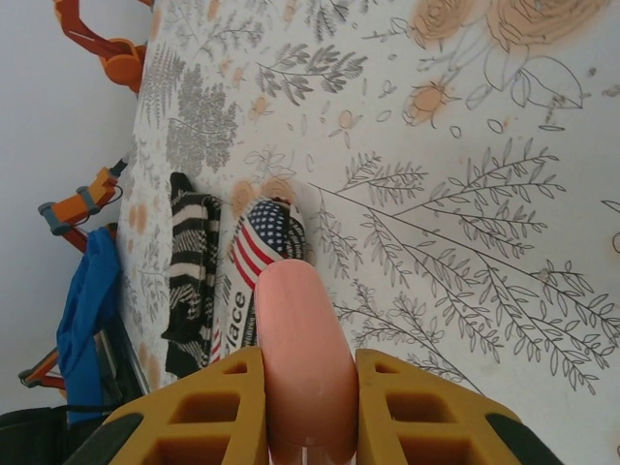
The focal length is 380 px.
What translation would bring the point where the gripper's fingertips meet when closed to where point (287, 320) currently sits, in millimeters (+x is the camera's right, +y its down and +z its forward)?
(-6, -13, -3)

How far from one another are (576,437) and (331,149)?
15.7cm

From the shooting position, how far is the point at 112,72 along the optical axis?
545mm

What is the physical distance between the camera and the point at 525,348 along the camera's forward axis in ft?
0.418

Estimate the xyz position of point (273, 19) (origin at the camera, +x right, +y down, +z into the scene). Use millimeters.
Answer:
(-26, -145, 259)

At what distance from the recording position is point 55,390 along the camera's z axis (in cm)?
66.9

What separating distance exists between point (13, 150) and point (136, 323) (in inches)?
11.70

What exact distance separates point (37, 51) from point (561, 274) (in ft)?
2.035

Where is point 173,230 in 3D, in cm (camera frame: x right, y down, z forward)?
(-12.5, -0.1, 34.9)

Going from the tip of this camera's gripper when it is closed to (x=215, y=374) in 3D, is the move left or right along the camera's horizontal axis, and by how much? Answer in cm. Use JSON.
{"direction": "left", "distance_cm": 2.0}

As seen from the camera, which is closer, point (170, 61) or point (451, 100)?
point (451, 100)

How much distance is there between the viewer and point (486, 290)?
139mm

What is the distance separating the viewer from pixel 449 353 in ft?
0.487

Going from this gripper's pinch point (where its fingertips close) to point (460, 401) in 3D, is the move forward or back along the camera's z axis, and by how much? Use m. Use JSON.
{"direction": "back", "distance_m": 0.025}

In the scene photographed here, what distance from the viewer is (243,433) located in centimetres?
6.1

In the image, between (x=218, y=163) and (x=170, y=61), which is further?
(x=170, y=61)

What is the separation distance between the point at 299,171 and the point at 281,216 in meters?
0.036

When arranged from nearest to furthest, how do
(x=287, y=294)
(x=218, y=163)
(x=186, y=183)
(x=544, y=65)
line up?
(x=287, y=294), (x=544, y=65), (x=218, y=163), (x=186, y=183)

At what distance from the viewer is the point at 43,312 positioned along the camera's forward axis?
0.607 metres

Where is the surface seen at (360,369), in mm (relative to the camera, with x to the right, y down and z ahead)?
(11, 29, 81)

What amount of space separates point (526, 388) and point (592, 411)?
18 mm

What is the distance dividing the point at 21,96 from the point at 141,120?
168 millimetres

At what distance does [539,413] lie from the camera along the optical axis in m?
0.123

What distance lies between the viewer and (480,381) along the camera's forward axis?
13.8cm

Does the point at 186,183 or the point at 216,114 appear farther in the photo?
the point at 186,183

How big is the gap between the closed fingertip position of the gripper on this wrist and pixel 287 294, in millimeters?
20

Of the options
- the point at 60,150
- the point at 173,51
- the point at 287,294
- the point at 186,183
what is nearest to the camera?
the point at 287,294
